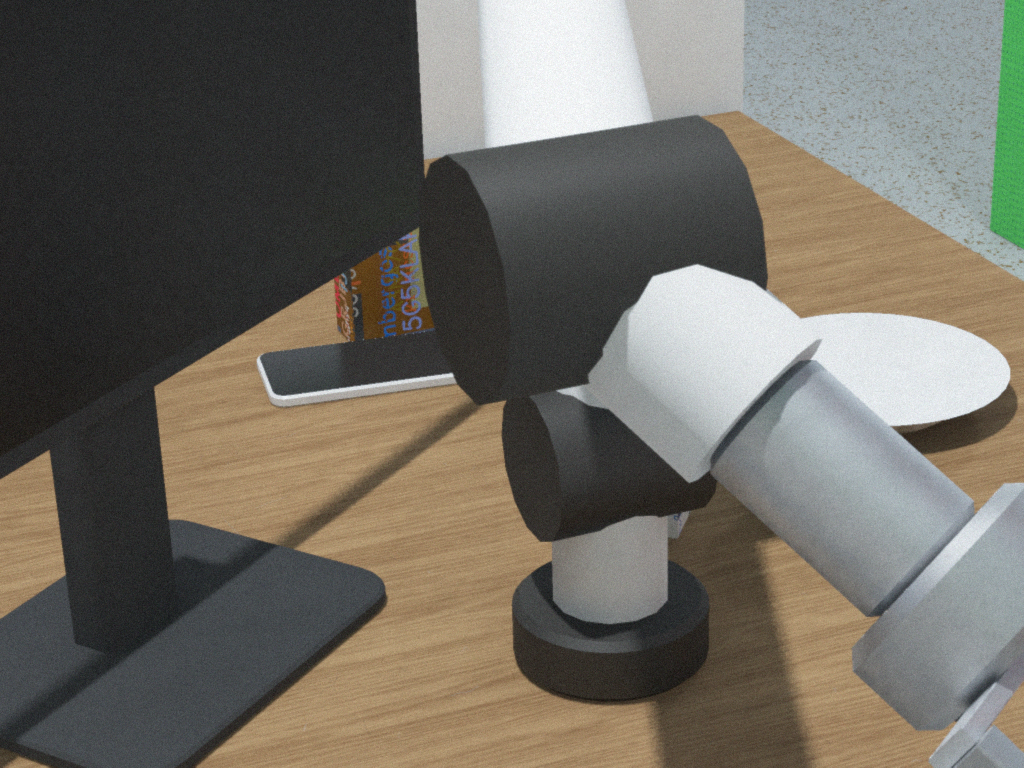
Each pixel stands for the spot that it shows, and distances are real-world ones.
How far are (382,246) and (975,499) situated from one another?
37.6 cm

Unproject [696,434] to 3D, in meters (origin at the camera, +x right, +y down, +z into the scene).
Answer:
(0.054, 0.015, 0.643)

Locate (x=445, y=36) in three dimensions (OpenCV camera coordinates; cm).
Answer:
(-5.6, -29.2, 184.3)

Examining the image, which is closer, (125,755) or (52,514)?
(125,755)

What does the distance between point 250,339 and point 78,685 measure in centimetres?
45.8

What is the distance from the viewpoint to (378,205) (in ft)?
4.121

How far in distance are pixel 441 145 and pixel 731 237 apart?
1.245 m

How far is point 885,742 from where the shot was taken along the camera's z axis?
105.8cm

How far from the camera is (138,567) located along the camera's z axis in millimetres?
1138

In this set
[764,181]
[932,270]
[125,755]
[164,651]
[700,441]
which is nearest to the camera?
[700,441]

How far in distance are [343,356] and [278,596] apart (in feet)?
1.052

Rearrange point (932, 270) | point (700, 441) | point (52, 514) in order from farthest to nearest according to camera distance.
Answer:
point (932, 270) → point (52, 514) → point (700, 441)

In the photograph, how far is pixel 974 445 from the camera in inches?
52.90

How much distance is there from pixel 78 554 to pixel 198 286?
0.490 ft

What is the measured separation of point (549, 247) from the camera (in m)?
0.633

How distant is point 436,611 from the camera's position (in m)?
1.183

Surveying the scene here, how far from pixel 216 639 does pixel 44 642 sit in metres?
0.090

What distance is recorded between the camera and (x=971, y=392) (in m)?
1.387

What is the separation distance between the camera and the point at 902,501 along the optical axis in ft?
2.078

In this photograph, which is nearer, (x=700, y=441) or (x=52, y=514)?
(x=700, y=441)

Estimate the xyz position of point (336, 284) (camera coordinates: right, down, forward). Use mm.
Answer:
(-121, -69, 1516)

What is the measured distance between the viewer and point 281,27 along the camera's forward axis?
1.142m
